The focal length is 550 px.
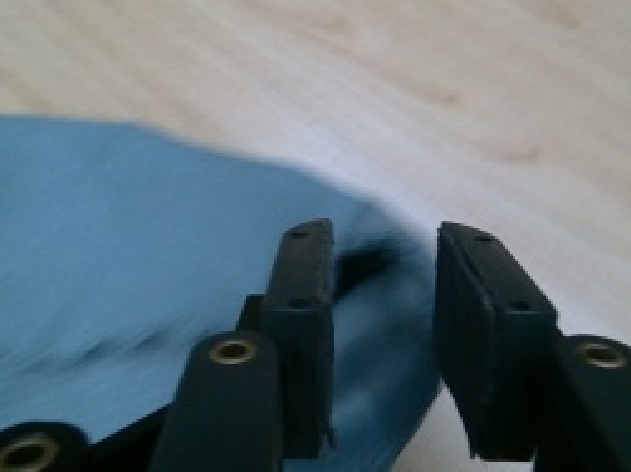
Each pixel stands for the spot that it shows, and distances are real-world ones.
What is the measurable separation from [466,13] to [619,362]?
166 millimetres

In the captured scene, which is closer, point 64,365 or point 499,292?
point 499,292

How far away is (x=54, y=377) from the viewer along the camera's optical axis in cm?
13.4

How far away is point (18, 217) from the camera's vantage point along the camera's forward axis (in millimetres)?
168

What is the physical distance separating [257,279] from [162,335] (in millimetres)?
28

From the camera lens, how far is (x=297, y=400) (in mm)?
74

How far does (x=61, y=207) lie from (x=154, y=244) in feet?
0.11

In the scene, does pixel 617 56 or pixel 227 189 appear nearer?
pixel 227 189

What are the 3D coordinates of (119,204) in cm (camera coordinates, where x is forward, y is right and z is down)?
(16.8, -5.9, -0.9)

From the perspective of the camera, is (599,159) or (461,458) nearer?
(461,458)

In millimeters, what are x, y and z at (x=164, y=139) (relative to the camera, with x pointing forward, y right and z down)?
(179, -48, -31)

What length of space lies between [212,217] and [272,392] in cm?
10.6

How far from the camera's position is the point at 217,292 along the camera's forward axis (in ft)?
0.47

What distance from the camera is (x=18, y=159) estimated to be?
0.18m

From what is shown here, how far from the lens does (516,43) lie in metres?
0.19

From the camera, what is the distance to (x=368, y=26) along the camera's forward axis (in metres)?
0.20

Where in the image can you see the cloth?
(61, 262)

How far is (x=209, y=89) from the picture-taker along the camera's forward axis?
189mm
